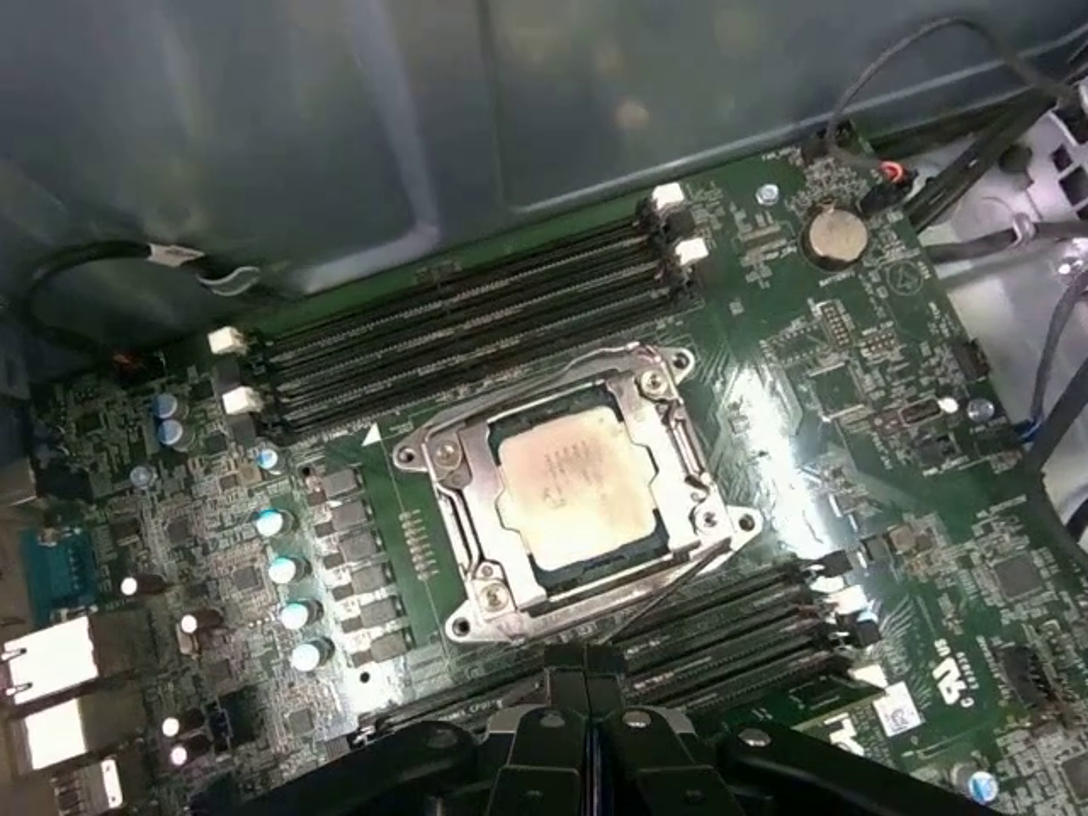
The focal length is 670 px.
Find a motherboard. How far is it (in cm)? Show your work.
Pixel: (337, 509)
Edges: (37, 481), (1037, 480)
Size in pixels = sqrt((1037 - 37)^2 + (481 - 480)^2) = 1000 px
Actual size ≈ 30.5 cm
Distance from the camera = focal length * actual size / size in pixels = 670 * 30.5 / 1000 = 20.4 cm
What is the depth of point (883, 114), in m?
0.247
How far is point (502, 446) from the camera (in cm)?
21.1
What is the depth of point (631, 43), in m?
0.169
